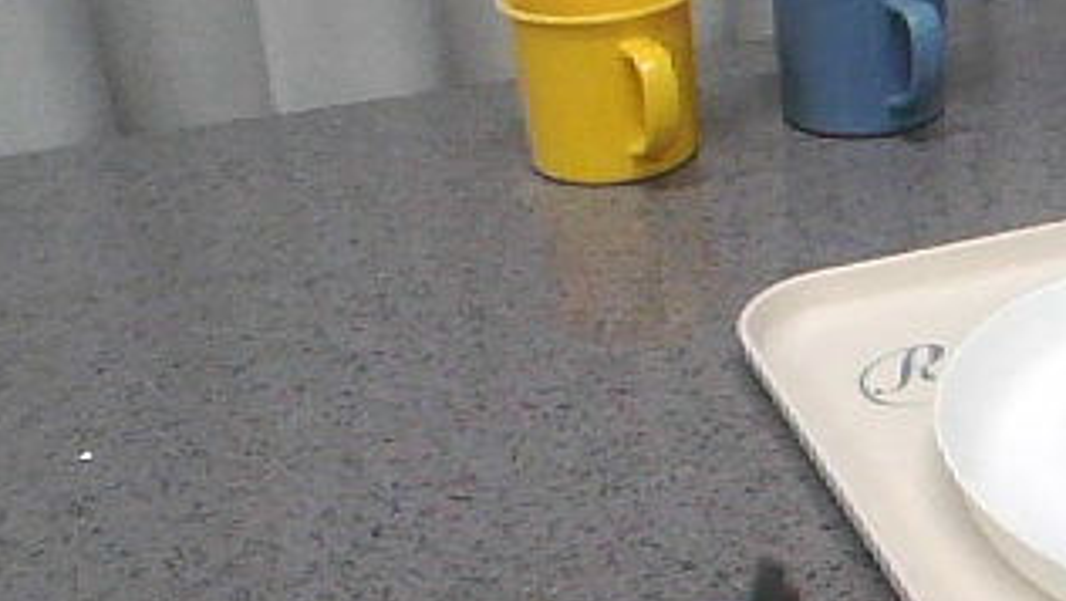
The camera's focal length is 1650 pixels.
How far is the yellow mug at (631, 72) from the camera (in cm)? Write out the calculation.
True span ≈ 6.6 cm
Opposite edges: (521, 72), (696, 72)
Span in the image = 696 − 521 = 175 px
Distance = focal length × true span ÷ span in the image = 1650 × 6.6 ÷ 175 = 62.2 cm
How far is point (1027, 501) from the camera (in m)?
0.41
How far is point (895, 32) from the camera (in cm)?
63.4
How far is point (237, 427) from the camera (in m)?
0.48
